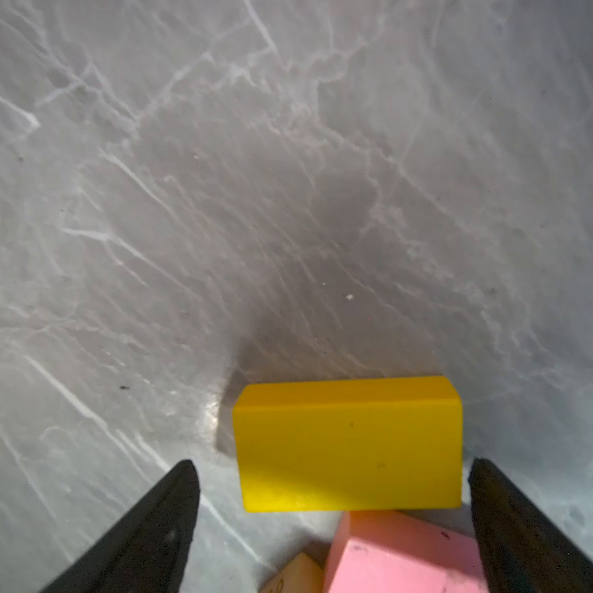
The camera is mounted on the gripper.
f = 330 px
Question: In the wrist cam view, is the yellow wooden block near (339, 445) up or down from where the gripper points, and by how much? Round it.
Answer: up by 0.01 metres

